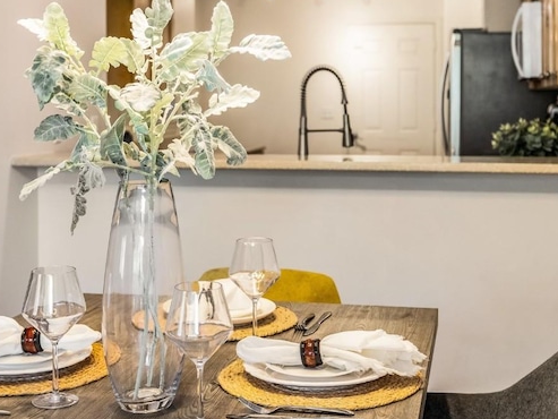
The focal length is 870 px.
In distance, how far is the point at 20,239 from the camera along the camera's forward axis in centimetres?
339

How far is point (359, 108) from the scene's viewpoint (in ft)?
23.9

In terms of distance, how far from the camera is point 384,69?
23.7 ft

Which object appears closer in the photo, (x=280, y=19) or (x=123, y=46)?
(x=123, y=46)

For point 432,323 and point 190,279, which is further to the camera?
point 190,279

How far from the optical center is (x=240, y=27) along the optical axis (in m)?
7.44

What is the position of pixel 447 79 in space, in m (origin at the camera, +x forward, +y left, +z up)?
(5.85, -1.14, 0.88)

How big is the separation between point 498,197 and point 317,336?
1532 mm

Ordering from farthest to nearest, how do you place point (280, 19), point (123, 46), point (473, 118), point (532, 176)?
point (280, 19) > point (473, 118) > point (532, 176) > point (123, 46)

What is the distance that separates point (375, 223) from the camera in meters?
3.22

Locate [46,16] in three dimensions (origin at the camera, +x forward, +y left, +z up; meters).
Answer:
(1.26, 0.34, 0.28)

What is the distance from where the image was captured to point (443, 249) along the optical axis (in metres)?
3.17

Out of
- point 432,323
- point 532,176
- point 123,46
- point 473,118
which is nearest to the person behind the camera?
point 123,46

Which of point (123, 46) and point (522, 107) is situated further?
point (522, 107)

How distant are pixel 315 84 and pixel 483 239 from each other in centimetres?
445

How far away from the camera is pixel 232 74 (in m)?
7.54

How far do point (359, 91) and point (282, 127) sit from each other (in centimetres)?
73

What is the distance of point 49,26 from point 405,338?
0.95 metres

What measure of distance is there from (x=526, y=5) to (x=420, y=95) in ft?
8.03

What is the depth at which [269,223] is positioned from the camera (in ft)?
10.8

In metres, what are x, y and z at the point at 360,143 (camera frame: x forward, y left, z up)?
(7.28, -0.68, 0.56)

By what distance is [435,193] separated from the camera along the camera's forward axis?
3.16 meters

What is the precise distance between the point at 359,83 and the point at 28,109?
4201mm
